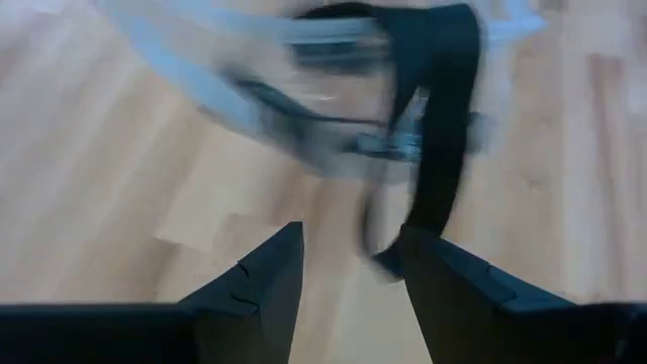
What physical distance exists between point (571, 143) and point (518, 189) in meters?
0.062

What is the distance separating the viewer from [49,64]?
0.281 metres

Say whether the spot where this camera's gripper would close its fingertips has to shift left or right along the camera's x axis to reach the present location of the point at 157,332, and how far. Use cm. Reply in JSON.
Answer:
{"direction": "left", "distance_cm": 2.8}

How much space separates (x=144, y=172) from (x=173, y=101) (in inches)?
2.54

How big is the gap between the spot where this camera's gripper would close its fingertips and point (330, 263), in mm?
108

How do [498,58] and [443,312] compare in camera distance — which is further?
[498,58]

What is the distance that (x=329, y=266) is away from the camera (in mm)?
212

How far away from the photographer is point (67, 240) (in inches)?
8.65

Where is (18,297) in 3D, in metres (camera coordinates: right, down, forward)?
(-0.194, 0.071, 0.205)

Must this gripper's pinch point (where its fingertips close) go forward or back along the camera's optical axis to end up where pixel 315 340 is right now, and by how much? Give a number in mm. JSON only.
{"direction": "forward", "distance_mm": 85}

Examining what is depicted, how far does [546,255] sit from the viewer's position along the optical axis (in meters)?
0.212

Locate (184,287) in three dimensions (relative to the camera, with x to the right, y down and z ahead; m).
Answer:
(-0.090, 0.065, 0.207)

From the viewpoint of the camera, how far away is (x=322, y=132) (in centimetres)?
25.2

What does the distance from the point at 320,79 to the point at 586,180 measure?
21.3 centimetres

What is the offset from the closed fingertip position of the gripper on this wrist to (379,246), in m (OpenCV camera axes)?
(0.025, 0.021, 0.107)

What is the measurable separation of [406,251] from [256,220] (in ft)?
0.477

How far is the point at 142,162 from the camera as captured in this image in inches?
9.57

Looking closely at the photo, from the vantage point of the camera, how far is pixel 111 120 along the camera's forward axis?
25.8cm

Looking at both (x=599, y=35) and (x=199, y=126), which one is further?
(x=599, y=35)

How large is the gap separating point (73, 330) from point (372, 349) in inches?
7.34

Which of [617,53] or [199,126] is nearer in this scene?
[199,126]

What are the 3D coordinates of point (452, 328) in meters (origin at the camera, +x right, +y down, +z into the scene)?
(0.028, 0.032, 0.073)

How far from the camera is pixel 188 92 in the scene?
268 millimetres

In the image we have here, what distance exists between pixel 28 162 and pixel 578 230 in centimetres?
39.8

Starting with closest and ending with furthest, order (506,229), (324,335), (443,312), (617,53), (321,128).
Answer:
(443,312), (324,335), (506,229), (321,128), (617,53)

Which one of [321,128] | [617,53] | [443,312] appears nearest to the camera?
[443,312]

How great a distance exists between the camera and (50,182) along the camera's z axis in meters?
0.237
